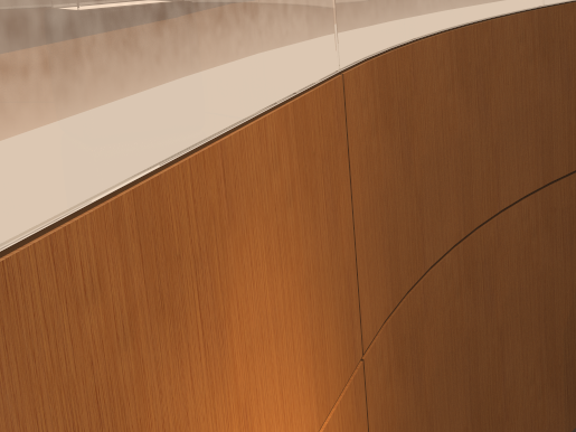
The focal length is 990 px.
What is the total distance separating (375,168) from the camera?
1.87 meters

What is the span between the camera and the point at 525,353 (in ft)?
9.29

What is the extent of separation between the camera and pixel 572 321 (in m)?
3.07

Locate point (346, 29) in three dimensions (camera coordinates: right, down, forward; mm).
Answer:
(100, -322, 1697)

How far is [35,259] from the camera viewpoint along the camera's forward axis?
31.6 inches

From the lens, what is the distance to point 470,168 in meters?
2.43

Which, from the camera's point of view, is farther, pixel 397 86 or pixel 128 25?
pixel 397 86

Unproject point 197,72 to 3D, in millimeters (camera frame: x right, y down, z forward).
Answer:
(-101, -161, 1107)

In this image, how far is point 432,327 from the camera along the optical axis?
2255 mm

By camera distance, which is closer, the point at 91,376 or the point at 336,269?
the point at 91,376

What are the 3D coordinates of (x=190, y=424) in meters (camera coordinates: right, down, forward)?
(-0.10, 0.22, 1.09)

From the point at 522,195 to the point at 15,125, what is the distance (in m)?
2.14

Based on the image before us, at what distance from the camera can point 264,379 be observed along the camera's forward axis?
4.29ft

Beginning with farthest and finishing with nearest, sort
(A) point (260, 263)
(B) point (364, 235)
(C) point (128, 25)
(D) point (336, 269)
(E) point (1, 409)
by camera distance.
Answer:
(B) point (364, 235)
(D) point (336, 269)
(A) point (260, 263)
(C) point (128, 25)
(E) point (1, 409)

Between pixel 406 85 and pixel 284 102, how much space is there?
2.31ft

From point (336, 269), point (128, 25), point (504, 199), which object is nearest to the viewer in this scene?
point (128, 25)

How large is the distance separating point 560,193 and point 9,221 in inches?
93.7

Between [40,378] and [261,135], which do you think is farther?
[261,135]

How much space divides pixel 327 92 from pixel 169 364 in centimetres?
67

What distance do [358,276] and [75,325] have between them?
3.13 ft

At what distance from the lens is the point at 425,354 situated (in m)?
2.22

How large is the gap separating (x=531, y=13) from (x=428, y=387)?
1.09 metres

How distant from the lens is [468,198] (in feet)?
7.97
